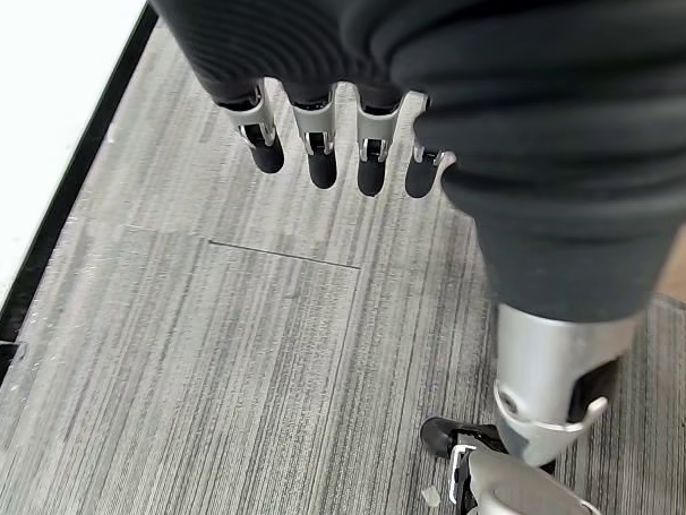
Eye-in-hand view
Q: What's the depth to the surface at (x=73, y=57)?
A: Depth: 747 millimeters.
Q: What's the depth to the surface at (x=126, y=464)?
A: Depth: 579 millimeters.
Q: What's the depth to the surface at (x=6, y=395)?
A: Depth: 647 millimeters.
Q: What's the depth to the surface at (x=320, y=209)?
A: Depth: 681 millimeters.
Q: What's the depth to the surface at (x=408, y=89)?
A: Depth: 65 millimeters.
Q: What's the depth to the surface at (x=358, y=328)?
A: Depth: 598 millimeters.
